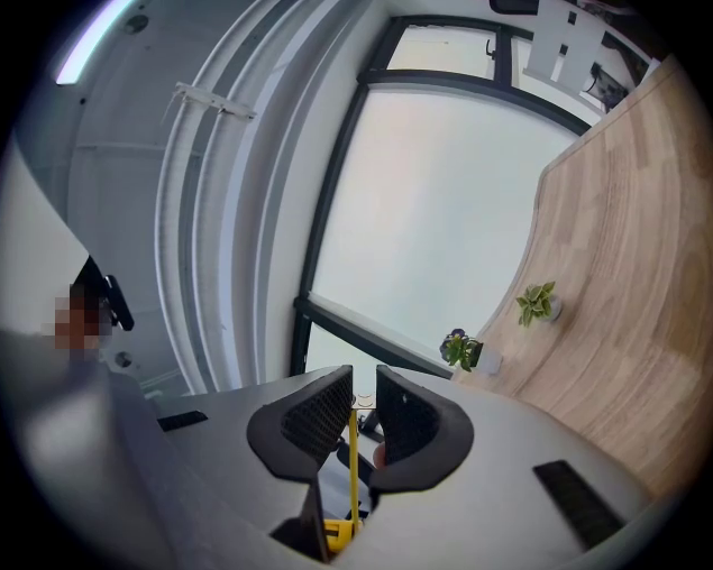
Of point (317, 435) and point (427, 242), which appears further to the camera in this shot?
point (427, 242)

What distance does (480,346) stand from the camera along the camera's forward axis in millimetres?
342

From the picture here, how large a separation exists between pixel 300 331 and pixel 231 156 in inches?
48.16

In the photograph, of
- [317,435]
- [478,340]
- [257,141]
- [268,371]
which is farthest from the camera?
[268,371]

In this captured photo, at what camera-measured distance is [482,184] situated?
0.666 meters

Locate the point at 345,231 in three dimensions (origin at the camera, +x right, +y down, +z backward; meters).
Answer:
(-0.072, -0.339, -1.049)

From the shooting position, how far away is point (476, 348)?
34.4cm

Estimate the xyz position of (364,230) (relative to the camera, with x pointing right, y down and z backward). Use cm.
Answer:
(4.6, -32.8, -99.3)

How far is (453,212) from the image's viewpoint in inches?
30.06

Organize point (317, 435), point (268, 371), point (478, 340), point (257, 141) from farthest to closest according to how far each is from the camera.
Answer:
point (268, 371) → point (257, 141) → point (478, 340) → point (317, 435)

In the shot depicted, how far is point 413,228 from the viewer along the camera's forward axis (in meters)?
0.867

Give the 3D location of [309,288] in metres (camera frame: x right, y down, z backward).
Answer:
(-0.347, 0.029, -1.229)

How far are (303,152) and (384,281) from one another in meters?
0.853

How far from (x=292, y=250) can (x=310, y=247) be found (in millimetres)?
141

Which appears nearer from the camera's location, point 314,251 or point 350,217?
point 350,217

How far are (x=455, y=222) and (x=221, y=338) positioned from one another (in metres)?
1.548

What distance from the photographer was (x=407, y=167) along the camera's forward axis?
0.816 meters

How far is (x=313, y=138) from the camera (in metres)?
0.752

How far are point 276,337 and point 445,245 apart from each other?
1.265 meters

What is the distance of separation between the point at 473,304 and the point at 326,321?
90.0 cm

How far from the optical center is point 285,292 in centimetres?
110.1

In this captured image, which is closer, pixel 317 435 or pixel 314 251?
pixel 317 435

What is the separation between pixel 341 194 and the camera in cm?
101.7
